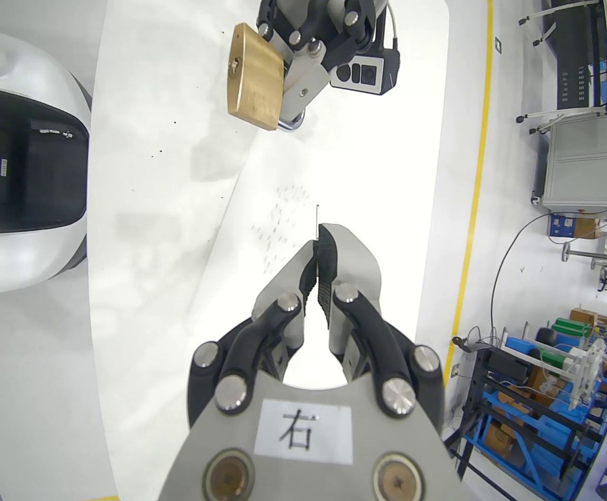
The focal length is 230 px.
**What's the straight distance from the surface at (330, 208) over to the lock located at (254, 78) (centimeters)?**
28.3 centimeters

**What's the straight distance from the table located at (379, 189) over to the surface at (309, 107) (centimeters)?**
19.1 centimeters

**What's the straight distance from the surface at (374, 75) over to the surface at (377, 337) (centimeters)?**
23.5 centimeters

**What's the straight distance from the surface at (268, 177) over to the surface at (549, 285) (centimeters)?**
452.3 centimeters

